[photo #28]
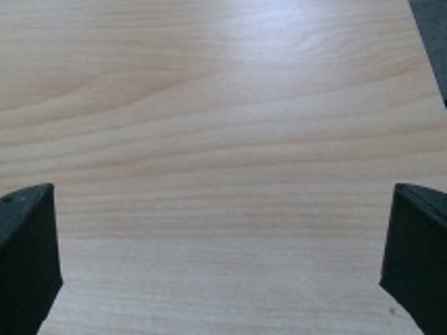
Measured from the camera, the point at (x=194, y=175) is 17.0 cm away.
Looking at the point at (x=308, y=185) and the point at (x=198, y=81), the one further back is the point at (x=198, y=81).
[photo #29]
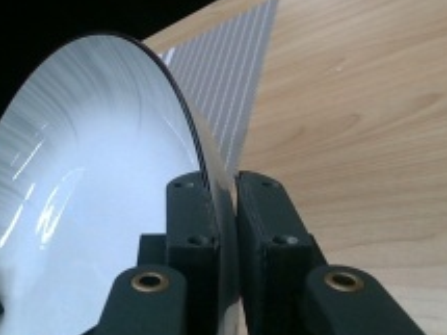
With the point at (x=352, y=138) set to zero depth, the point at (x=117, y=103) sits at -14.4 cm.
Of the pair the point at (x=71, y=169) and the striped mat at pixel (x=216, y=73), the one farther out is the striped mat at pixel (x=216, y=73).
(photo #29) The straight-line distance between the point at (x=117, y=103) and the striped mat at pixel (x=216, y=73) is 31.0 cm.
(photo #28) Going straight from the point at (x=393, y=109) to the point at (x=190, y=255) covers 10.1 cm.
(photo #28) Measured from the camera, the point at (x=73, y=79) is 20.4 cm away.
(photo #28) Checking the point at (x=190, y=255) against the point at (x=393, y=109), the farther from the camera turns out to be the point at (x=393, y=109).
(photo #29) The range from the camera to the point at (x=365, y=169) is 28.8 cm.
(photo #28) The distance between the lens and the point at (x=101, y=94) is 19.8 cm.
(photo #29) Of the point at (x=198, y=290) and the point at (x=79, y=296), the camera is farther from the point at (x=79, y=296).
